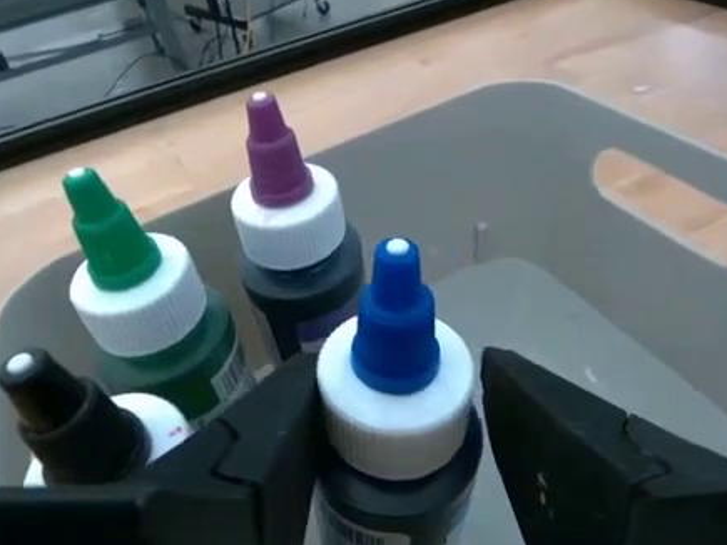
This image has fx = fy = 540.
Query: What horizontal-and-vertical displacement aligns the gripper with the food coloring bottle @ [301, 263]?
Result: left by 0.9 inches / up by 0.4 inches
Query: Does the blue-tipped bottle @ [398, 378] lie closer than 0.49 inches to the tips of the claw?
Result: no
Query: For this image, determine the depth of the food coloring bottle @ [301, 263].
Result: 5.3 inches
